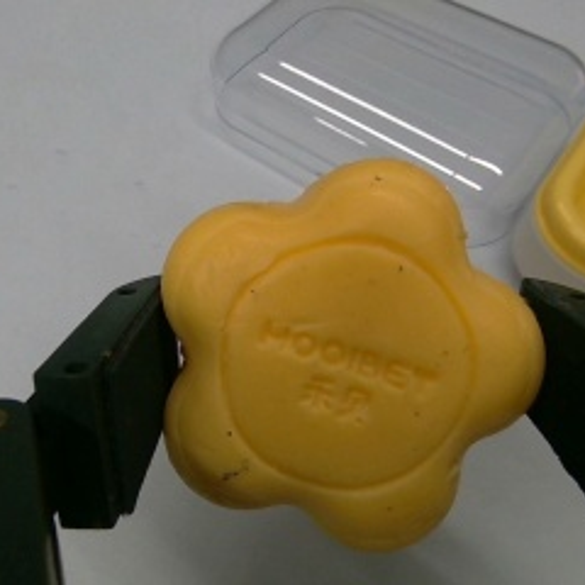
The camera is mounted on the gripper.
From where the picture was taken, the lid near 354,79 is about 224 millimeters away.
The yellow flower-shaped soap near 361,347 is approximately 53 millimeters in width.
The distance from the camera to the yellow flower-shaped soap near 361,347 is 73 millimeters.
